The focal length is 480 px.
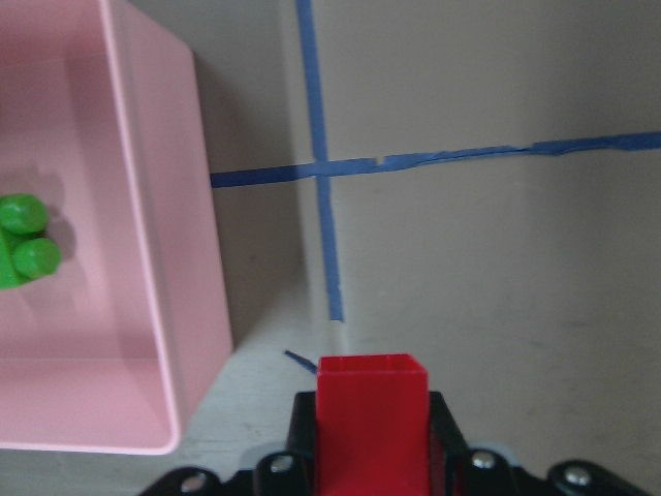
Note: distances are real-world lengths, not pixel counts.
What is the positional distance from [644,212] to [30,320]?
1.505 feet

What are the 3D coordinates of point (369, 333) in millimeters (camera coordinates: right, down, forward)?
(27, 62, 348)

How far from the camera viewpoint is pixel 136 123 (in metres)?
0.245

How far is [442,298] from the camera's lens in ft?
1.082

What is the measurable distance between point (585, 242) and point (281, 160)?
205 millimetres

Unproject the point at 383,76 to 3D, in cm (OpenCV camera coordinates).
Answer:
(3.3, -11.0, 30.9)

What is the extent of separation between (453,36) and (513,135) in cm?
7.1

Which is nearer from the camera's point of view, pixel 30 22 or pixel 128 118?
pixel 128 118

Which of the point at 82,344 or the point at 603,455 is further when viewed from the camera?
the point at 82,344

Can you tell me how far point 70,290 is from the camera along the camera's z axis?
15.17 inches

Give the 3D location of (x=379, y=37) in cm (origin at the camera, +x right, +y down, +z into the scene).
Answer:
(3.0, -13.3, 30.4)

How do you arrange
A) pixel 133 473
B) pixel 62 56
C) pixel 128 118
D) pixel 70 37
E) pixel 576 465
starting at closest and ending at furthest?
pixel 576 465 < pixel 128 118 < pixel 70 37 < pixel 62 56 < pixel 133 473

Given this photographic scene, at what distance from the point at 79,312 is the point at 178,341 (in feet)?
0.536

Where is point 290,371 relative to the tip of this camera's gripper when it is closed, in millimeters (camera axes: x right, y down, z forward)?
(-44, 38, 214)

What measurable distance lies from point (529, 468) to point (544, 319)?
0.112 meters

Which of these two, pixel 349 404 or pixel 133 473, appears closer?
pixel 349 404

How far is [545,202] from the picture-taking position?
0.300m

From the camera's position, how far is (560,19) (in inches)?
10.88

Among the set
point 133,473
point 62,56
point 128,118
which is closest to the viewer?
point 128,118

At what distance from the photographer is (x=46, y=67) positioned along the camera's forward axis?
342 mm

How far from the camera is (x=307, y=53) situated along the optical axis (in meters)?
0.316

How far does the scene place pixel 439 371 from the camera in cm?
34.2

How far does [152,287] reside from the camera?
0.249m

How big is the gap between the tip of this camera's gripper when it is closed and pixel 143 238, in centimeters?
15.0

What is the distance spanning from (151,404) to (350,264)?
6.56 inches

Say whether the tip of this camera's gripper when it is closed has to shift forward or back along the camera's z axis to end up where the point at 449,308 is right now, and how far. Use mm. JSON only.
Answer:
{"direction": "forward", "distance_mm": 170}

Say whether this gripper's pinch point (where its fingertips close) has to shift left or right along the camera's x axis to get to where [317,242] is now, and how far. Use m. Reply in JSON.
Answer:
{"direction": "left", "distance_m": 0.023}
